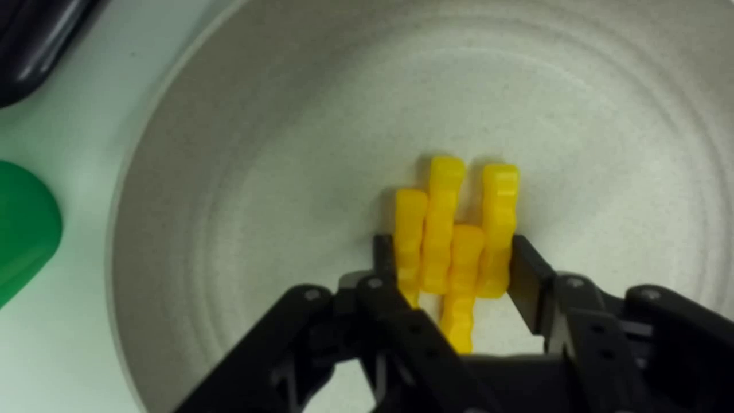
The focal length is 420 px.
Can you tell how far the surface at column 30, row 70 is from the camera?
The camera is 0.136 meters from the surface at column 30, row 70.
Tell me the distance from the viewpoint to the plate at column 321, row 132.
Depth: 0.160 meters.
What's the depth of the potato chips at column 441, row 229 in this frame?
0.161 meters, roughly.
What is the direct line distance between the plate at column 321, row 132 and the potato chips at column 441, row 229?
Looks like 0.059 meters.
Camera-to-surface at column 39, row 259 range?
0.157 meters.
